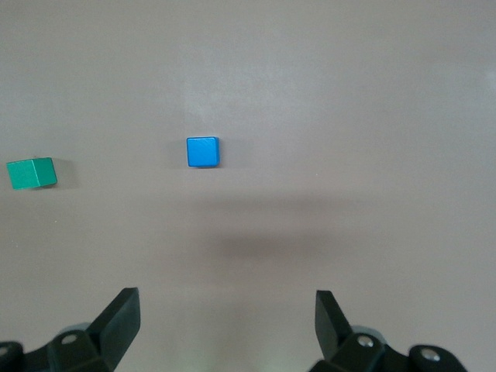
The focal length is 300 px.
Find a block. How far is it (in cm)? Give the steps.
Location: (29, 173)
Edge pixels: (29, 159), (34, 187)
Size in the image = √((34 - 29)² + (187 - 159)²) = 28 px
True size ≈ 5.0 cm
Depth = focal length × true size / size in the image = 300 × 5.0 / 28 = 53.6 cm
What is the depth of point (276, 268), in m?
0.595
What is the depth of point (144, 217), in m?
0.581
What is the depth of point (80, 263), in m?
0.597
